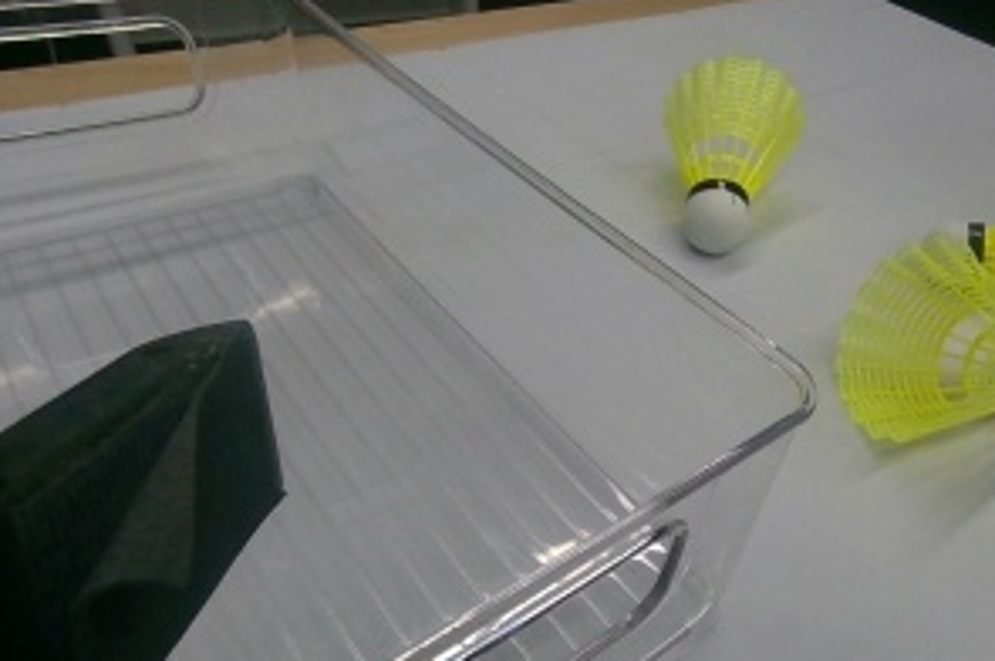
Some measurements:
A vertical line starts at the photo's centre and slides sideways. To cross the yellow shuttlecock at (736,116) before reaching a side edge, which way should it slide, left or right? right
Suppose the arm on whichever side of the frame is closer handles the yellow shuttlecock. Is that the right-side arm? yes
